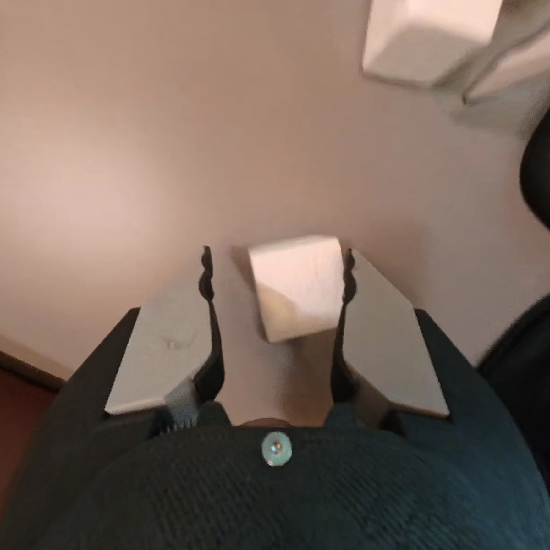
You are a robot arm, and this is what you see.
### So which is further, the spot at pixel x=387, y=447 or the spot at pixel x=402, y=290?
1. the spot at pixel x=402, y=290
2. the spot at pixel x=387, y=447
1

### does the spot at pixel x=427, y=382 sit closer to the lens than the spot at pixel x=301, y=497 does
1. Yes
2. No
2

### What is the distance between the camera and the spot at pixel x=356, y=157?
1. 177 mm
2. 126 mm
1

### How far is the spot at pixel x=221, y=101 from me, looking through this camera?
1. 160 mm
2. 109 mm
1

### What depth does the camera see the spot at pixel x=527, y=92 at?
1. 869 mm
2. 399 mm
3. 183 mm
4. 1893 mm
3

